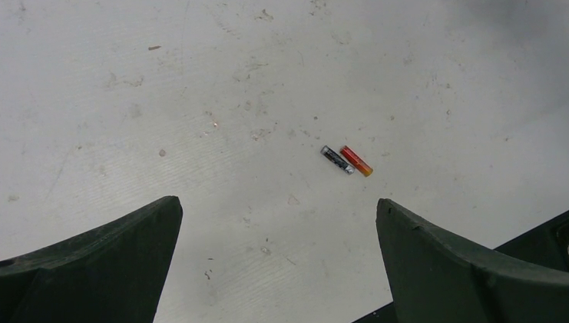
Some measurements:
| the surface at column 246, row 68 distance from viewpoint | 36 centimeters |
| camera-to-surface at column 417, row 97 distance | 40 centimeters |
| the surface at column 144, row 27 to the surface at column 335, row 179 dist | 26 centimeters |
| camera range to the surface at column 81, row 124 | 32 centimeters |
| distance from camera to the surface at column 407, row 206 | 38 centimeters |
